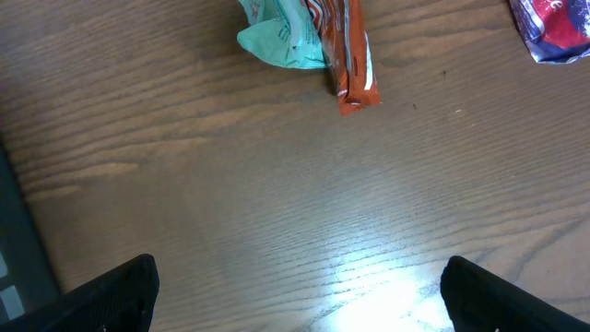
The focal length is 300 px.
Prompt: In this wrist-cam shot, is the teal packet @ (279, 38) on the left or the right side of the fingers?
Response: left

Prompt: How far to the left or right of where the gripper is pointing is the orange bar wrapper?
Response: right: 1.8 in

Prompt: The purple-and-red packet @ (551, 19) within 5.3 in of the fingers' ends? (yes/no)
Response: no

